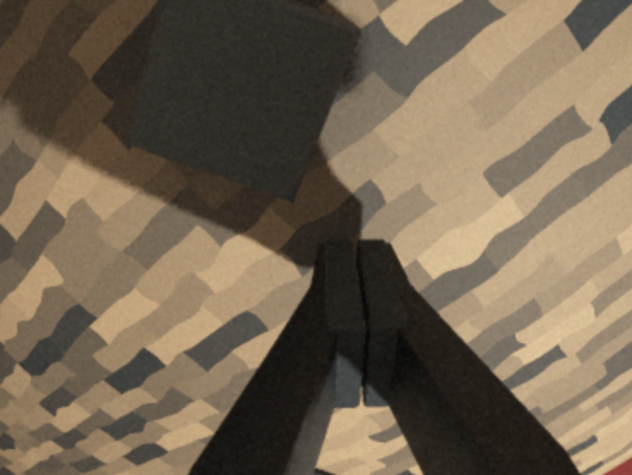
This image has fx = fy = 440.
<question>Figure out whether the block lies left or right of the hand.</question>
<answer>For the block, it's left.</answer>
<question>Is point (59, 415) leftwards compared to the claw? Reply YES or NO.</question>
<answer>YES</answer>
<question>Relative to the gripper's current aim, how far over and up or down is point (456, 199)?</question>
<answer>Just 3.4 cm to the right and 2.0 cm up.</answer>
